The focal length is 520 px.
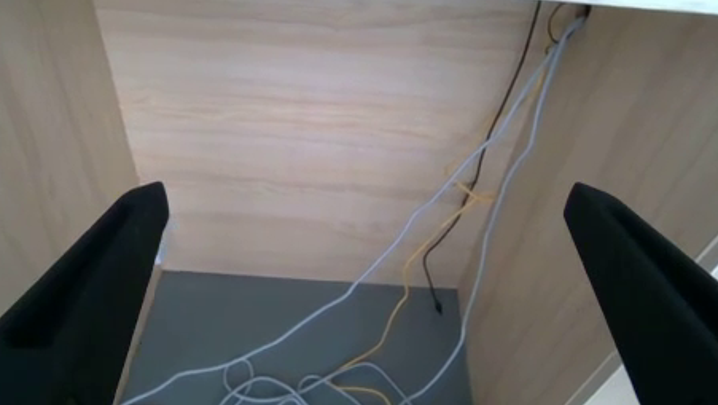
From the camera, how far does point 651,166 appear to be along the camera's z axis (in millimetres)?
622

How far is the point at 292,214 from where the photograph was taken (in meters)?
1.14

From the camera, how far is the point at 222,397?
108.0 centimetres

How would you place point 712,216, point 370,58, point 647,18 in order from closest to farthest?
point 712,216 → point 647,18 → point 370,58

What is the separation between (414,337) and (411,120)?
509 mm

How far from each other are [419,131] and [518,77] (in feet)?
0.63

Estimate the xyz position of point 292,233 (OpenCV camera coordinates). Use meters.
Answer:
(-0.147, 0.073, 1.183)

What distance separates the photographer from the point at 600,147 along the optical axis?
728 mm

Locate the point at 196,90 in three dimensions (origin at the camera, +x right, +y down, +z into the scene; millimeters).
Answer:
(-281, -192, 929)

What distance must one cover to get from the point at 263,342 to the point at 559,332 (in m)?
0.64

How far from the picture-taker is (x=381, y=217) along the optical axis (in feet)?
3.78

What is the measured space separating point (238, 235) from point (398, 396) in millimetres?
489

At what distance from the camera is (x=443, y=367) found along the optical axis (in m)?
1.17

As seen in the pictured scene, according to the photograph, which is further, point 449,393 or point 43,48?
point 449,393

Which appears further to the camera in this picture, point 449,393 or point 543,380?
point 449,393

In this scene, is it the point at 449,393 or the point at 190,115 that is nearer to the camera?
the point at 190,115

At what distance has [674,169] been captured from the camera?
588 millimetres

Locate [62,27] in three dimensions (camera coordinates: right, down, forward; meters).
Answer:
(-0.413, -0.242, 0.740)

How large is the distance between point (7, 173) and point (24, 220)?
7.3 cm

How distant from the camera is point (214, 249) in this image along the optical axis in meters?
1.22

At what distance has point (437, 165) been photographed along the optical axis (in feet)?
3.45

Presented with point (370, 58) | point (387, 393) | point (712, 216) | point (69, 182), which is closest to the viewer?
point (712, 216)

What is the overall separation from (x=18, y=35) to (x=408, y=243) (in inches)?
32.31
